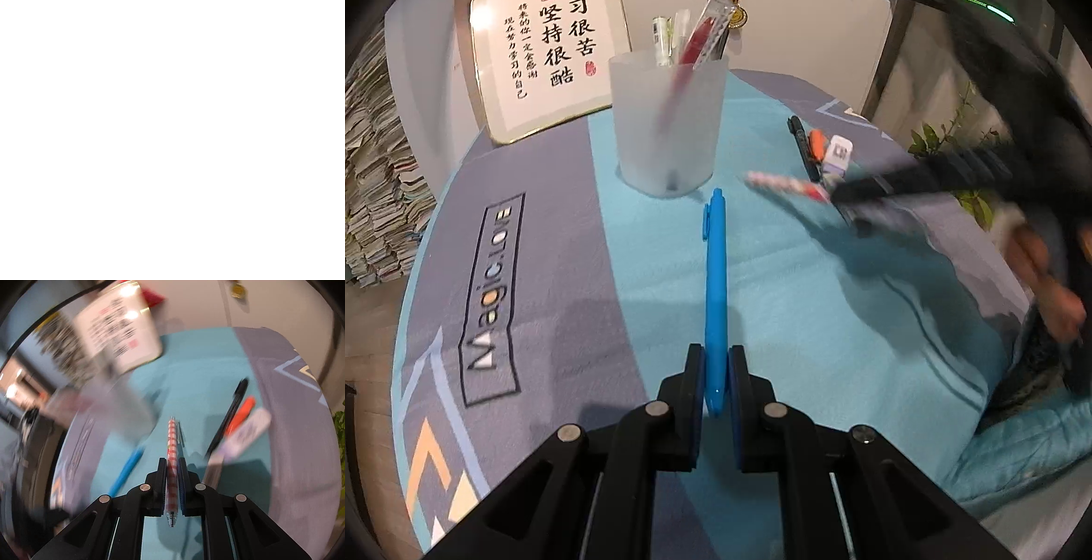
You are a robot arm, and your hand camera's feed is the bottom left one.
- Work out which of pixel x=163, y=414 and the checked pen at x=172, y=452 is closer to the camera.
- the checked pen at x=172, y=452
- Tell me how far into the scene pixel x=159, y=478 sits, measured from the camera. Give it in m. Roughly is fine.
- ~0.09 metres
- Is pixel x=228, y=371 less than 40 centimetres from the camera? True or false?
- true
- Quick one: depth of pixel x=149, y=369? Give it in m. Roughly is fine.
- ~0.27 metres
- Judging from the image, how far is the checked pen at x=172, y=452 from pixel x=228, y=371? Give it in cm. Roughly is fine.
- ~17 centimetres
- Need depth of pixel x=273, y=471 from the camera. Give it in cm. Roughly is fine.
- ~11 centimetres
